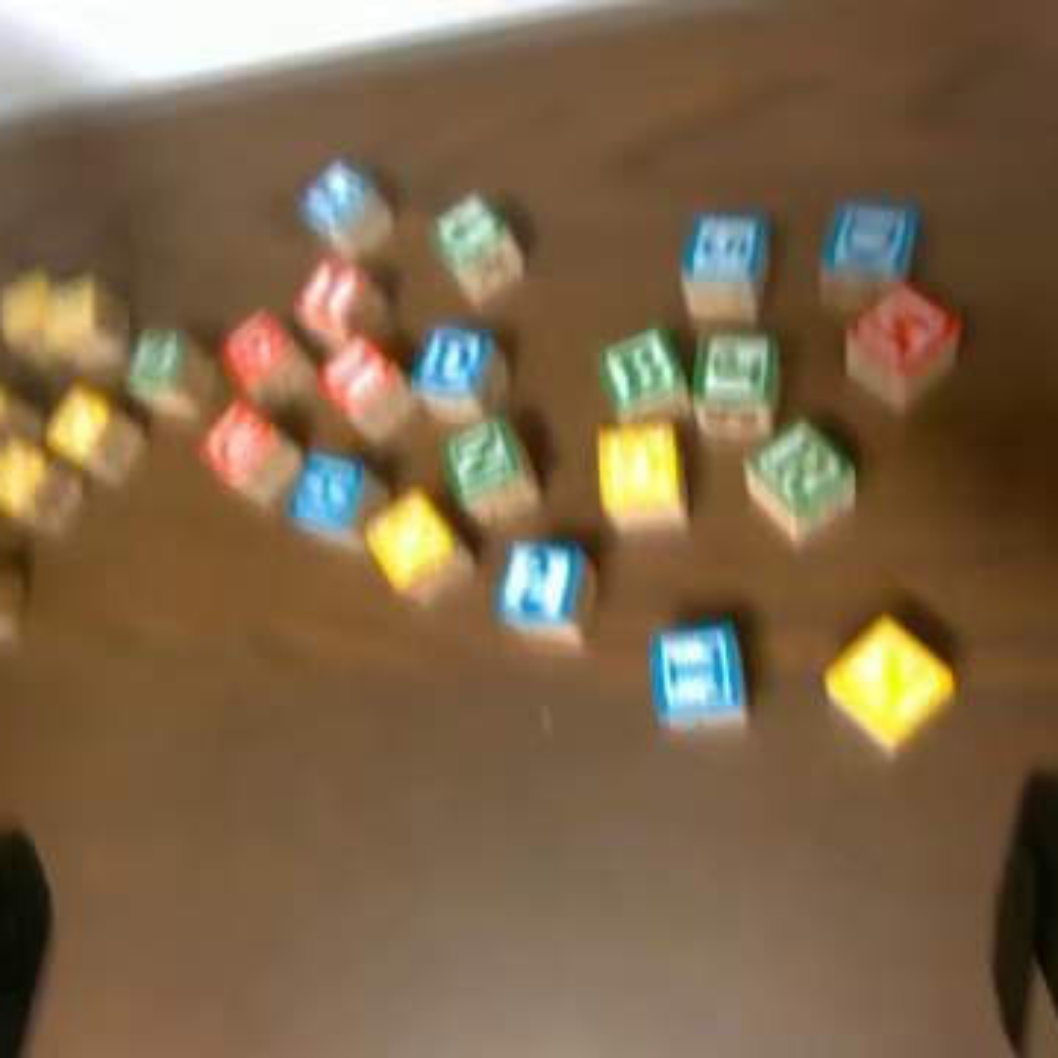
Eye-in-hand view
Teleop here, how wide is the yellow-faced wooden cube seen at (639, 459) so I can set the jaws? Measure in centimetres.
3.2 centimetres
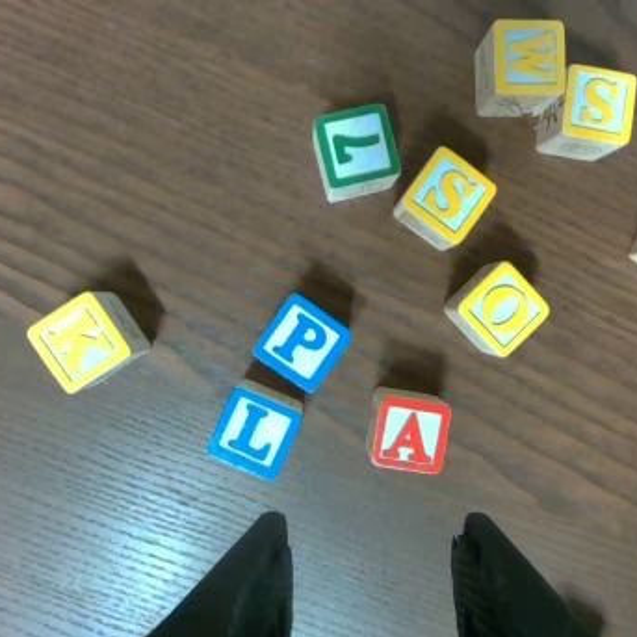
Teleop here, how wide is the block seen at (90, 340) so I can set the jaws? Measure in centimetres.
3.7 centimetres
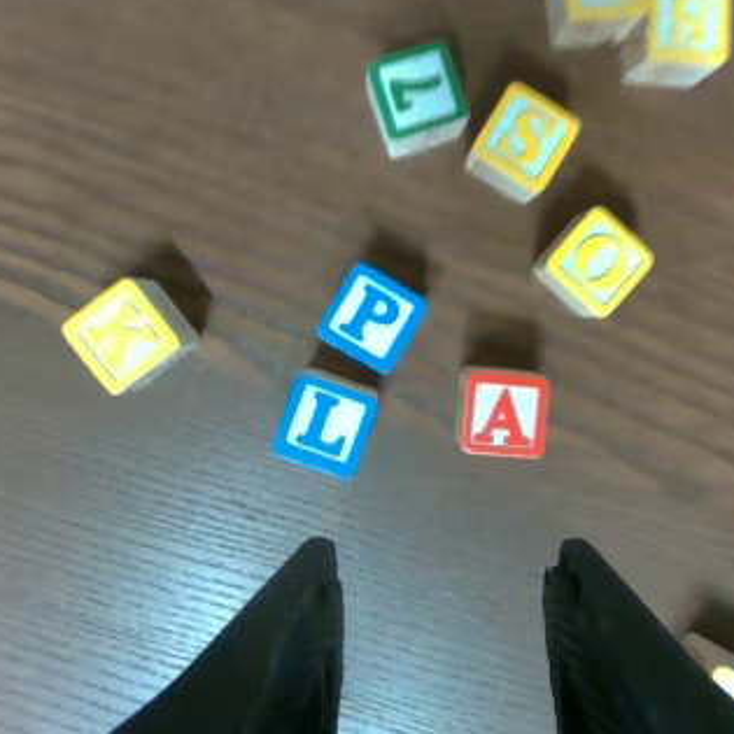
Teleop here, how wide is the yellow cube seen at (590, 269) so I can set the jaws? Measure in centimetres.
3.1 centimetres
